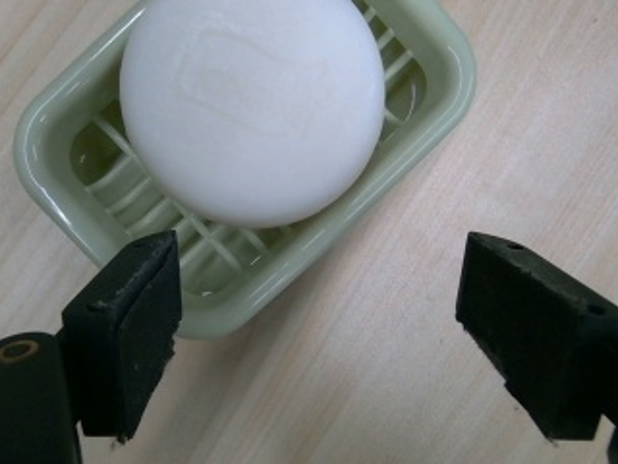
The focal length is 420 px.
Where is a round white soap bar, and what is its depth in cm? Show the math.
Location: (252, 91)
Opposite edges: (124, 114), (381, 114)
Size in pixels = 381 − 124 = 257 px
Actual size ≈ 6.0 cm
Distance = focal length × actual size / size in pixels = 420 × 6.0 / 257 = 9.8 cm
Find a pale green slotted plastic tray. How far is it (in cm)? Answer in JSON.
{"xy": [85, 182], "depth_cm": 13.6}
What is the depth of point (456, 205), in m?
0.154
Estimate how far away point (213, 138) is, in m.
0.096
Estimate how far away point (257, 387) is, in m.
0.152
